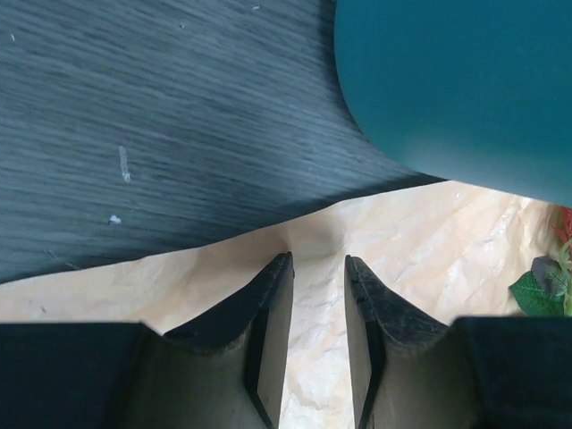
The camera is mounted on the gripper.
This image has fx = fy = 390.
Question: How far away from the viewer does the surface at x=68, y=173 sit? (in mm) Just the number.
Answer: 119

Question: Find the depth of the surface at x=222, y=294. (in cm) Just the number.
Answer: 14.5

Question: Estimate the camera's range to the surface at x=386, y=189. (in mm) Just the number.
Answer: 158

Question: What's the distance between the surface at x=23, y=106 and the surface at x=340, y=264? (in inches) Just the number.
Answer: 4.6

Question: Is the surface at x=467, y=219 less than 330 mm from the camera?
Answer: Yes.

